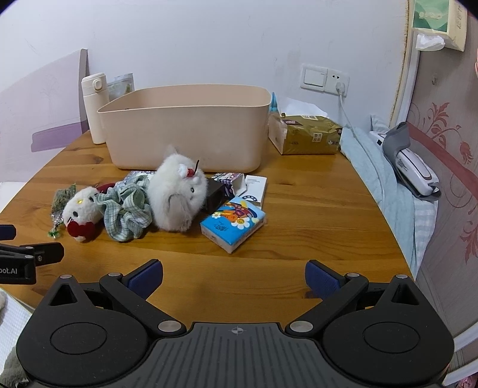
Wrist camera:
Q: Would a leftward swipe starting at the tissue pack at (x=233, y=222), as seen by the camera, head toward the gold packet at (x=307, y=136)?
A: no
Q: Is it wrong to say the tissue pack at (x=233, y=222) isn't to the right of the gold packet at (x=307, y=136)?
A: no
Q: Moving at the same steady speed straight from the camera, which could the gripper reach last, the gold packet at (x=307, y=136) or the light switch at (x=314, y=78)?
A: the light switch
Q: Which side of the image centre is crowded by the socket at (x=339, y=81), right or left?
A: right
